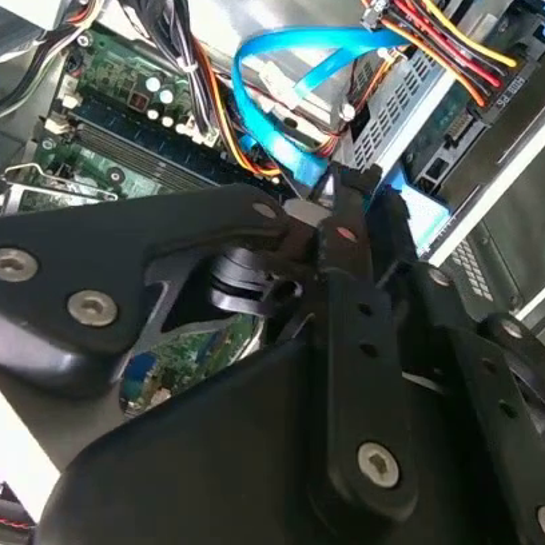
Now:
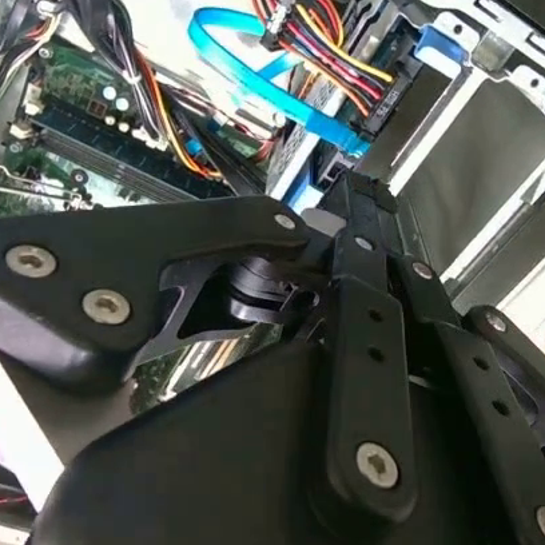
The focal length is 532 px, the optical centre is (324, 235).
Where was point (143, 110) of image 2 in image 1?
[196, 101]
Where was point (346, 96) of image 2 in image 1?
[456, 84]
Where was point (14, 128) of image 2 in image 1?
[49, 123]
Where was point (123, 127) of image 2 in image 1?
[167, 122]
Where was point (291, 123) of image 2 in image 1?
[363, 117]
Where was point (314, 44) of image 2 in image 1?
[426, 22]
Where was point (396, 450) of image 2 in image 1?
on the gripper
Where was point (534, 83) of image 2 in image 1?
out of view
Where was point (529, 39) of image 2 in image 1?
out of view
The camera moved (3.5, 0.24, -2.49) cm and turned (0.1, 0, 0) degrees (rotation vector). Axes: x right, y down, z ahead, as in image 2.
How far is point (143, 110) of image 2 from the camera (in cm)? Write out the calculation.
Same point in image 1: (196, 101)
Lens distortion: small
Corrected for the turn = (196, 101) rotated by (-0.1, 0, 0) degrees = (196, 102)
Shift in x = 196 - 143 = 53 px
Pixels from centre = 196 - 324 = -128 px
Depth = (focal length × move right - pixels from centre × move ahead) / shift = (532 × 3.5 - (-128) × (-2.49)) / 53 = (1862 - 318.72) / 53 = 1543.28 / 53 = 29.1 cm
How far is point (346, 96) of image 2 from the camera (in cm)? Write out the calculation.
Same point in image 1: (456, 84)
Lens distortion: small
Corrected for the turn = (456, 84) rotated by (-0.1, 0, 0) degrees = (456, 85)
Shift in x = 456 - 346 = 110 px
Pixels from centre = 456 - 324 = 132 px
Depth = (focal length × move right - pixels from centre × move ahead) / shift = (532 × 3.5 - 132 × (-2.49)) / 110 = (1862 - (-328.68)) / 110 = 2190.68 / 110 = 19.9 cm
